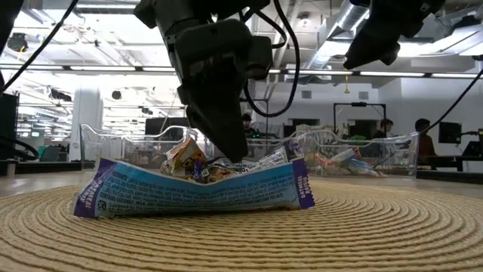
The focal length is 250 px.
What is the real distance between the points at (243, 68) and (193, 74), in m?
0.065
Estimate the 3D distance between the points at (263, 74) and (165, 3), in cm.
13.3
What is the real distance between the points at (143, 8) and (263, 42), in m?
0.144
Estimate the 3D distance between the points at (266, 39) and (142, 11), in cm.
14.8
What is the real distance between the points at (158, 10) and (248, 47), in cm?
13.7
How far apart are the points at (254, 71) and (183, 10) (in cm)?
10.2
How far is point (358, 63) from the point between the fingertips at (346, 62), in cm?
2.2
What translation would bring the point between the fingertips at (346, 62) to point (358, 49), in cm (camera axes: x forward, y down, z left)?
-2.1, -1.0, -0.7
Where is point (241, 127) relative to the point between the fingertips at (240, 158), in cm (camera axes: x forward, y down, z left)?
-2.0, -3.2, -0.2
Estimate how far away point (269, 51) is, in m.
0.272
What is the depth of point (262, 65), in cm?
28.3
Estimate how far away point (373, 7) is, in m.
0.309
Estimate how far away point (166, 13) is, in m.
0.263
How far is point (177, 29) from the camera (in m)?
0.258
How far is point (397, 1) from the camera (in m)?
0.292
